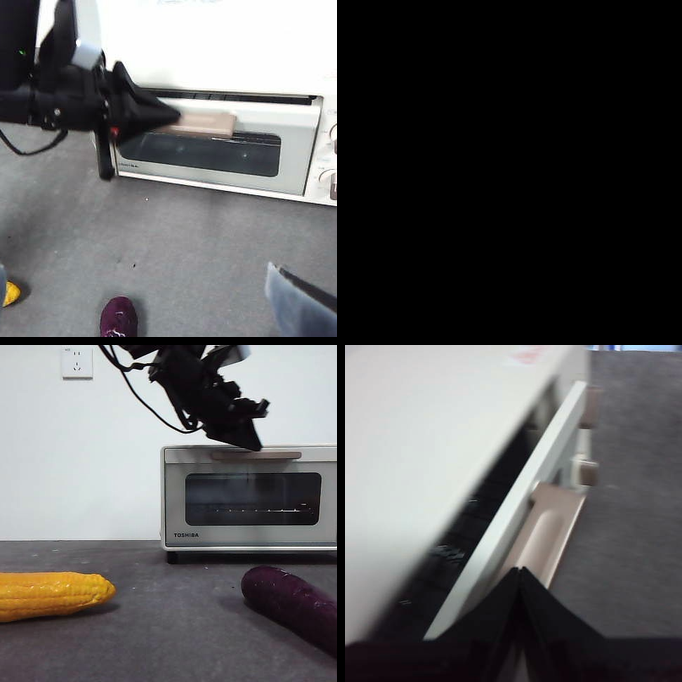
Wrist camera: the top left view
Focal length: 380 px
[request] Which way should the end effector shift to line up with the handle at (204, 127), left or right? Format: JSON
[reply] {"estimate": "right"}
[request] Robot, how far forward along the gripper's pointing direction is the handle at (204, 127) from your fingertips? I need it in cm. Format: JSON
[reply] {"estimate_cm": 28.8}
